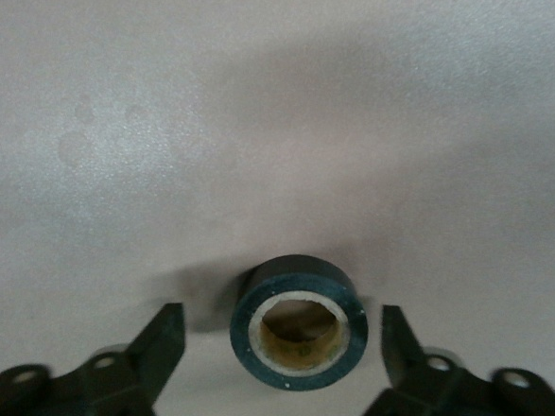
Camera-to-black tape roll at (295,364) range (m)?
0.15 m
